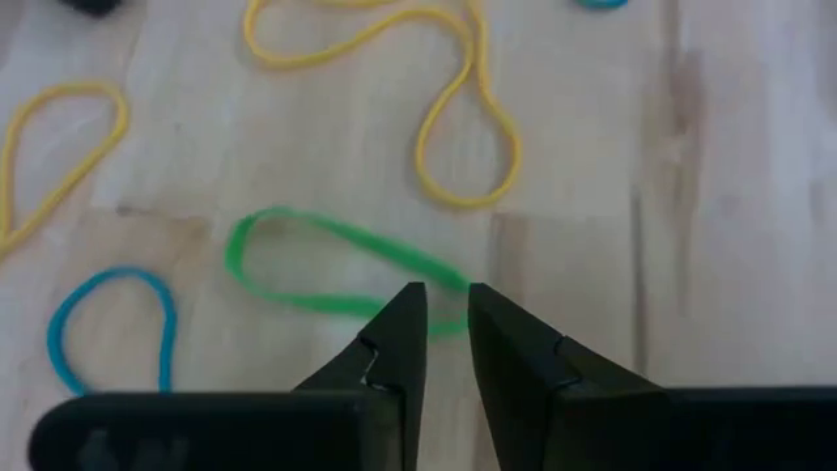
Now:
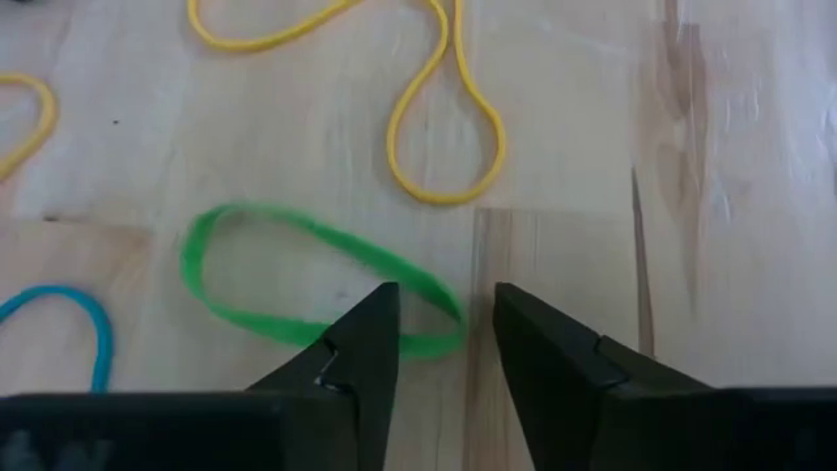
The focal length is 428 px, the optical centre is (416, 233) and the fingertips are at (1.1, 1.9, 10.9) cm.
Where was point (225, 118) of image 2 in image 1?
[274, 126]
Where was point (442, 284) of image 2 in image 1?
[462, 278]
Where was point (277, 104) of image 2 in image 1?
[320, 114]
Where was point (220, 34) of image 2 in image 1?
[271, 52]
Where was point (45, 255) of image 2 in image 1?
[118, 242]
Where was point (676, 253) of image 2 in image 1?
[668, 255]
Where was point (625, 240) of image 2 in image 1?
[622, 244]
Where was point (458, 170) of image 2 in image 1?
[479, 177]
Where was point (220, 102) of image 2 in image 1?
[270, 112]
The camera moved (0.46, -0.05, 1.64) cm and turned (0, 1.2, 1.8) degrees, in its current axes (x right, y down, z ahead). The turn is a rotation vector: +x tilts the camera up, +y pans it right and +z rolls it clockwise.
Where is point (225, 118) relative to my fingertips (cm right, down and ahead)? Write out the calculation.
Same point in image 1: (274, 126)
Lens distortion: small
Corrected for the turn = (274, 126) rotated by (0, -1.2, -1.8) degrees = (261, 130)
Parallax in x = 261 - 225 = 36 px
Pixels from centre = 261 - 416 = -155 px
Depth = (focal length * move right - pixels from centre * move ahead) / parallax = (428 * 0.46 - (-155) * 1.64) / 36 = (196.88 - (-254.2)) / 36 = 451.08 / 36 = 12.5 cm
Right of the camera = (x - centre x) * depth / focal length = (225 - 416) * 12.5 / 428 = -5.6 cm
Down from the camera = (y - centre y) * depth / focal length = (118 - 233) * 12.5 / 428 = -3.4 cm
From the fingertips = (right, down, depth) - fingertips = (-5.6, -3.4, 12.5) - (1.1, 1.9, 10.9) = (-6.7, -5.3, 1.6) cm
Between the fingers? no
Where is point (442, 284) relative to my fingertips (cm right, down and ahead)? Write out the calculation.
Same point in image 1: (462, 278)
Lens distortion: small
Corrected for the turn = (462, 278) rotated by (0, -1.2, -1.8) degrees = (454, 277)
Parallax in x = 454 - 442 = 12 px
Pixels from centre = 454 - 416 = 38 px
Depth = (focal length * move right - pixels from centre * move ahead) / parallax = (428 * 0.46 - 38 * 1.64) / 12 = (196.88 - 62.32) / 12 = 134.56 / 12 = 11.2 cm
Right of the camera = (x - centre x) * depth / focal length = (442 - 416) * 11.2 / 428 = 0.7 cm
Down from the camera = (y - centre y) * depth / focal length = (284 - 233) * 11.2 / 428 = 1.3 cm
From the fingertips = (right, down, depth) - fingertips = (0.7, 1.3, 11.2) - (1.1, 1.9, 10.9) = (-0.4, -0.6, 0.3) cm
Between the fingers? yes
